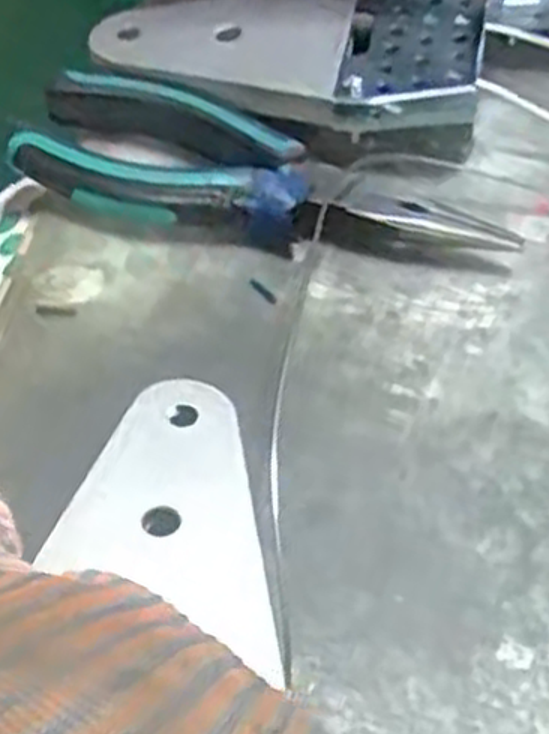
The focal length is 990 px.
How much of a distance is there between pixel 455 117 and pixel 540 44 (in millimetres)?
56

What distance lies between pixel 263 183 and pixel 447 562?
133mm

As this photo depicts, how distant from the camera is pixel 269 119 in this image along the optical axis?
0.34 metres

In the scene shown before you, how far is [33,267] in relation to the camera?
316 mm

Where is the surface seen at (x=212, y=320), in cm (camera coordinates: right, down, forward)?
(-1.9, -1.4, 30.9)

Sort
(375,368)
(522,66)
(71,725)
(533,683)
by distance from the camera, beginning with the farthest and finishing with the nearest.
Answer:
(522,66) > (375,368) > (533,683) > (71,725)

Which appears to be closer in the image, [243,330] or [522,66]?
[243,330]

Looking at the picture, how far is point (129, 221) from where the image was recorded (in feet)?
1.06

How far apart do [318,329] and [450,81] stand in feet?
0.31

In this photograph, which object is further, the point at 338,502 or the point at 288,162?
the point at 288,162

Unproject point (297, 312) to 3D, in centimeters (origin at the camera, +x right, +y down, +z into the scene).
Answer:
(0.7, -1.6, 31.1)

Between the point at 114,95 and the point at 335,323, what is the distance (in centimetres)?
11.1

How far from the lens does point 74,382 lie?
0.944 feet

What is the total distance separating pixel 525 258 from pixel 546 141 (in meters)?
0.05

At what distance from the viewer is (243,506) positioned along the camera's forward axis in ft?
0.81

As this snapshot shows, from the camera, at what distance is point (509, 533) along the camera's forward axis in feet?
0.88

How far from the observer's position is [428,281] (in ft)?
1.06

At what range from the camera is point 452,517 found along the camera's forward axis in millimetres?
269

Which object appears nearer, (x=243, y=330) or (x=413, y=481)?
(x=413, y=481)

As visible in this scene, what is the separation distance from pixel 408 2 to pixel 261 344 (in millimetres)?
146

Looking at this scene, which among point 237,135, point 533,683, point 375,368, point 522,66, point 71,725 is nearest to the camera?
point 71,725

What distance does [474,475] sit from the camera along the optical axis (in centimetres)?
27.9

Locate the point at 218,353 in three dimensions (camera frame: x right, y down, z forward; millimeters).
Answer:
(-17, -3, 300)
